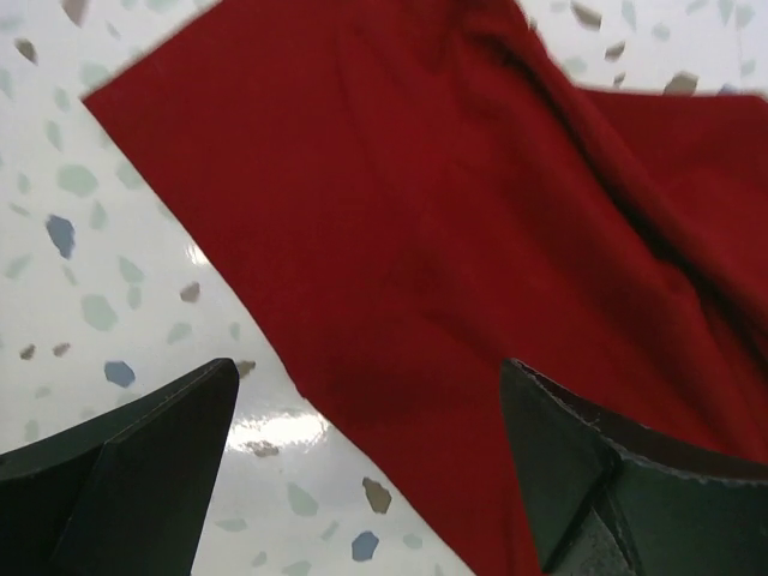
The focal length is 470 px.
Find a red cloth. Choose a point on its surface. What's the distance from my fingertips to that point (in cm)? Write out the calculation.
Where the fingertips would meet: pixel (365, 369), depth ≈ 14.8 cm
Red cloth: pixel (423, 210), depth ≈ 22.4 cm
Ahead = object depth - fingertip depth = 22.4 - 14.8 = 7.6 cm
Right of the fingertips ≈ 2.3 cm
Down from the fingertips ≈ -6.3 cm
Distance = √(ahead² + right² + down²) = √(7.6² + 2.3² + (-6.3)²) = 10.1 cm
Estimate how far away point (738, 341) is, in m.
0.22
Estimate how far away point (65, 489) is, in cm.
6.9
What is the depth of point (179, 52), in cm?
22.5
